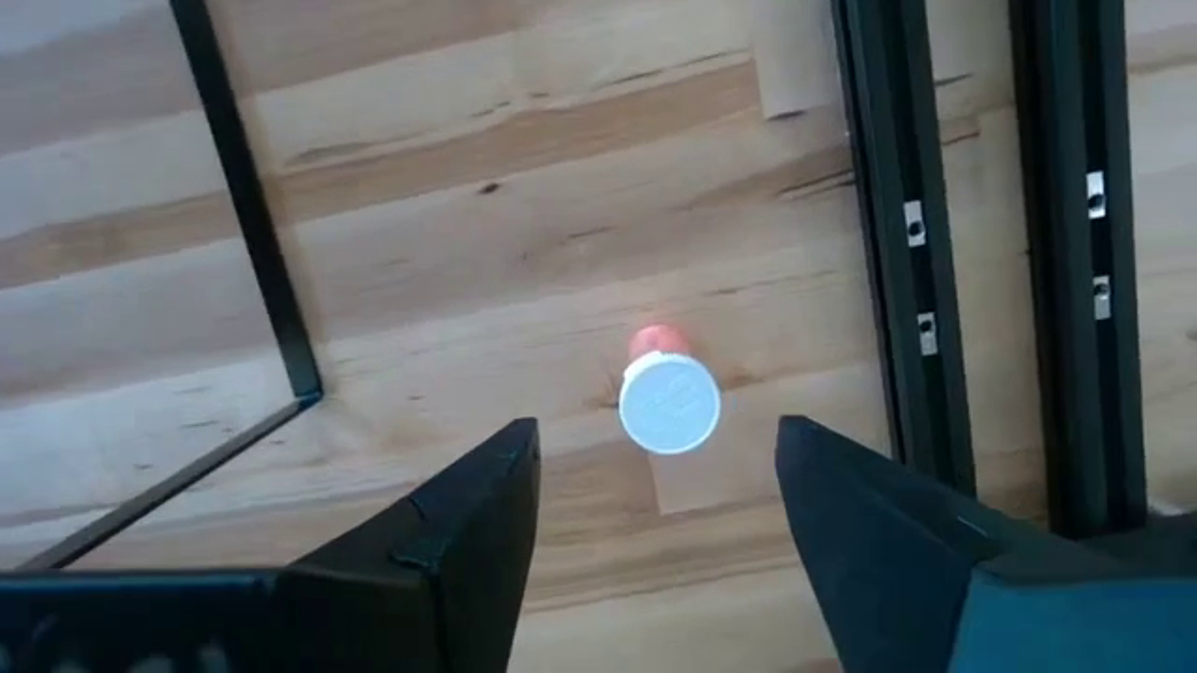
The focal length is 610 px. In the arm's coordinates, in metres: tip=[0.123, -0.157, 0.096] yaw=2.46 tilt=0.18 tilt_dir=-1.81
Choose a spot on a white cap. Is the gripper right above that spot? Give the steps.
White cap: at (670, 389)
Spot straight below the gripper: (665, 373)
Offset right in the image ≈ 0.002 m
Offset up in the image ≈ -0.005 m
Image right, in the arm's axes = (cos(yaw), sin(yaw)) = (cos(2.46), sin(2.46)) = (-0.777, 0.630)
Image up, in the arm's axes = (-sin(yaw), cos(yaw)) = (-0.630, -0.777)
Move = offset right * image right + offset up * image up = 0.002 * (-0.777, 0.630) + (-0.005) * (-0.630, -0.777) = (0.002, 0.005) m
Target = tip + move = (0.123, -0.157) + (0.002, 0.005) = (0.125, -0.152) m
Length of the move = sqrt(0.002^2 + 0.005^2) = 0.005 m
Lined up (within 0.02 m)? 0.005 < 0.02, so yes
